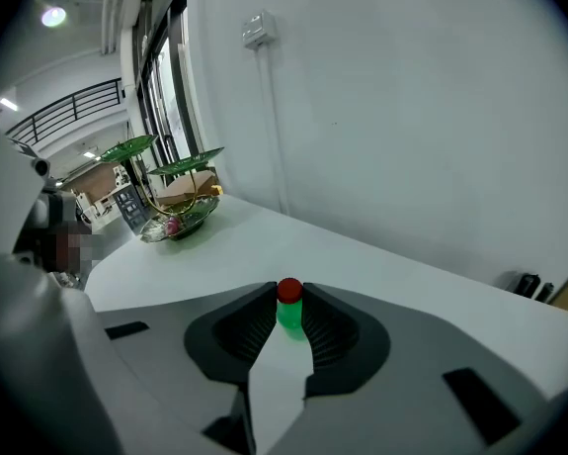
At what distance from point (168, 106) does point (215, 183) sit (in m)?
1.796

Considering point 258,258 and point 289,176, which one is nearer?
point 258,258

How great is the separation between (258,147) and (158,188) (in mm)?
3954

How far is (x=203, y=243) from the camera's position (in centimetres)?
34.8

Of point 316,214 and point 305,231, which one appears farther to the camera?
point 316,214

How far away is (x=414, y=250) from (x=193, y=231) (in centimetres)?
60.7

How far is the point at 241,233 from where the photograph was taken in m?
0.356

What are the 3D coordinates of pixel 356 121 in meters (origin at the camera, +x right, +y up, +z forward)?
(0.148, 0.216, 0.241)

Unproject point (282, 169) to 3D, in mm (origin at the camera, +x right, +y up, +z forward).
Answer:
(-7, 176, 434)

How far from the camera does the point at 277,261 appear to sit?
0.888ft

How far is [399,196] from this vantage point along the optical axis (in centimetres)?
27.3

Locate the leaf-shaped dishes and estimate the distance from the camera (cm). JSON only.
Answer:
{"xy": [198, 212], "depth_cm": 43.3}

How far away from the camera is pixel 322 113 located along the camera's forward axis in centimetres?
27.1

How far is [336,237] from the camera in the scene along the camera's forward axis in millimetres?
290

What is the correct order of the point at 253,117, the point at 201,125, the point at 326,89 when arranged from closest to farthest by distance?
the point at 326,89
the point at 253,117
the point at 201,125

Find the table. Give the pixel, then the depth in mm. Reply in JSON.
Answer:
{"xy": [413, 277], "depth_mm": 183}

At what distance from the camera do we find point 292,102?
290mm

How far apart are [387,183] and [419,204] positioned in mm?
87

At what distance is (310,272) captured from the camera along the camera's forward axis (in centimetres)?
23.8
